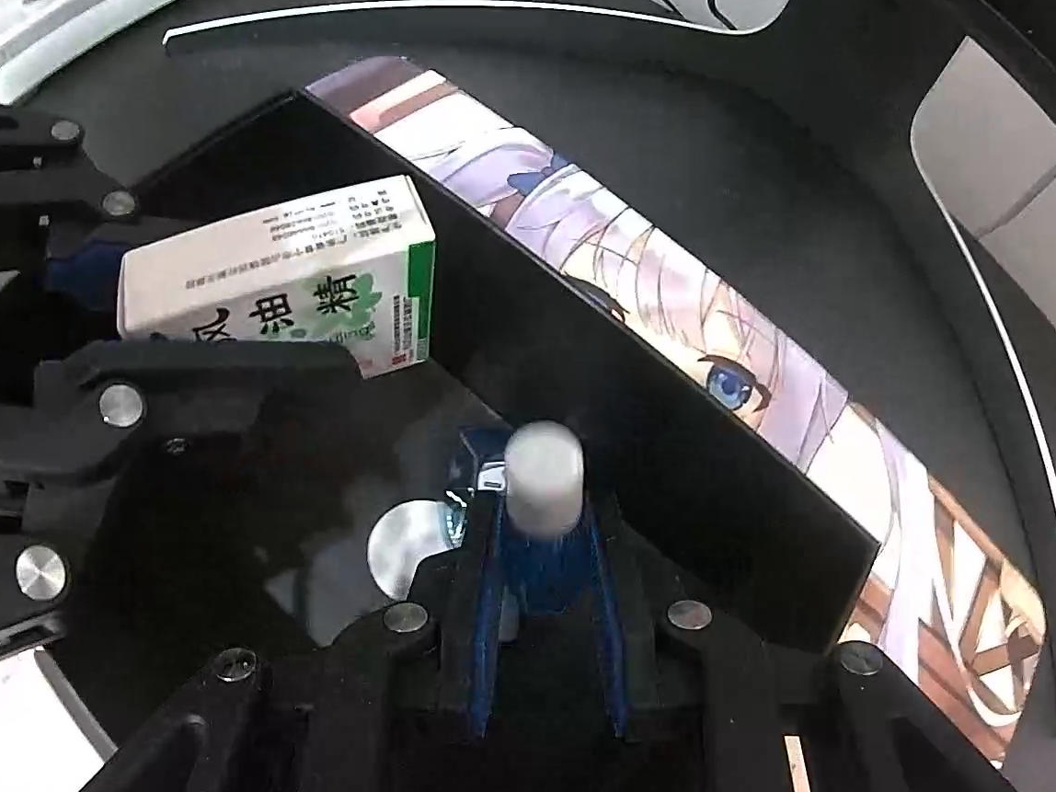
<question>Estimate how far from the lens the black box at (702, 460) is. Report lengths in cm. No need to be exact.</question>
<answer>Its depth is about 12 centimeters.</answer>
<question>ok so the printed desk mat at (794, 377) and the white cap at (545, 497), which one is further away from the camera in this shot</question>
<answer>My answer is the printed desk mat.</answer>
